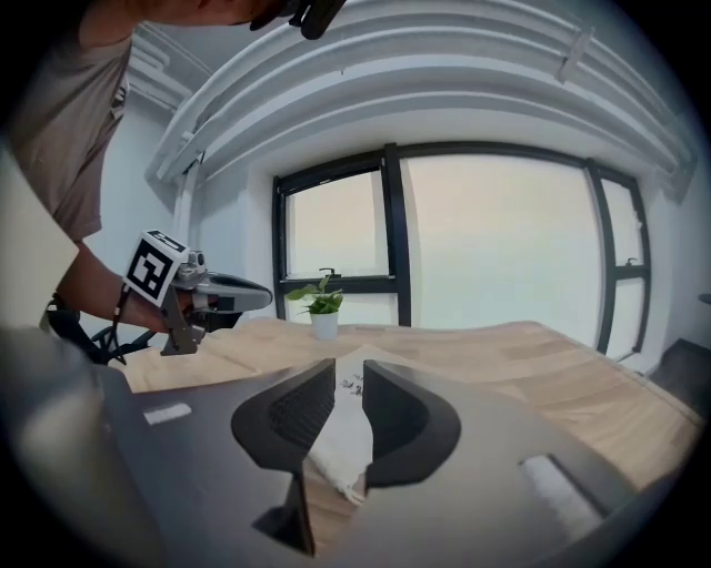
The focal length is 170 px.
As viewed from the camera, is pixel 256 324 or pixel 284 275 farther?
pixel 284 275

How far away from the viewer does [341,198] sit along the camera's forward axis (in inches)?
41.69

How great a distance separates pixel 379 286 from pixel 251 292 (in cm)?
82.8

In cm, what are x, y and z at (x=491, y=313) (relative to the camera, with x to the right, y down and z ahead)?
(80.4, 18.5, 82.2)

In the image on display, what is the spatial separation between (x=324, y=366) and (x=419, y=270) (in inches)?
37.53

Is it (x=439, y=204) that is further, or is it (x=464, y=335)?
(x=439, y=204)

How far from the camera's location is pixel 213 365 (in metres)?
0.35

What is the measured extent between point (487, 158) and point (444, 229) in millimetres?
582

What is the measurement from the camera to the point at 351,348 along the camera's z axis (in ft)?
1.59

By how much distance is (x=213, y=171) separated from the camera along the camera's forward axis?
1050mm

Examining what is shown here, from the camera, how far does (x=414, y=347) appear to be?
0.46 m

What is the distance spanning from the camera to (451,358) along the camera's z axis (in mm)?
365

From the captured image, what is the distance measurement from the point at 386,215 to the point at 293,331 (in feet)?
2.62

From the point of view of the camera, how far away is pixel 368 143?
852 mm

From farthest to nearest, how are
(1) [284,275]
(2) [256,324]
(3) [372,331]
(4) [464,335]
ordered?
(1) [284,275], (2) [256,324], (3) [372,331], (4) [464,335]

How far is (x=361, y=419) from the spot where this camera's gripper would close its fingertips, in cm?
18.4

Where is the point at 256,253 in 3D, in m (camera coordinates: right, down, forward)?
(-0.656, -0.190, 1.020)

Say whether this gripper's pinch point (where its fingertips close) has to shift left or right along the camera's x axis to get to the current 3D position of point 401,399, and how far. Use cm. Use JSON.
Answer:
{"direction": "right", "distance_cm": 3.0}

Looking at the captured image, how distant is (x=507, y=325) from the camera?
490 mm

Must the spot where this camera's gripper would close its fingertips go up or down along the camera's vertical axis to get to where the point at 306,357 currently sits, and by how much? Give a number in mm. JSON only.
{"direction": "down", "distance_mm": 158}

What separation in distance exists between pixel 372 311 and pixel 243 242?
0.92 metres

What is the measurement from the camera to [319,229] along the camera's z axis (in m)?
1.13

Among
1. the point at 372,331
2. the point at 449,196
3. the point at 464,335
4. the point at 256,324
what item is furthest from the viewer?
the point at 449,196

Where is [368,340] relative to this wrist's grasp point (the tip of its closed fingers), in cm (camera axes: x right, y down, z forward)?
(5.2, 14.1, 43.7)

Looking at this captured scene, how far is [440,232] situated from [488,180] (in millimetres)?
472

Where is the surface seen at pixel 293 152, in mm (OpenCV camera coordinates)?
(-385, -822, 878)

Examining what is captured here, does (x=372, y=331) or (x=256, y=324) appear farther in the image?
(x=256, y=324)
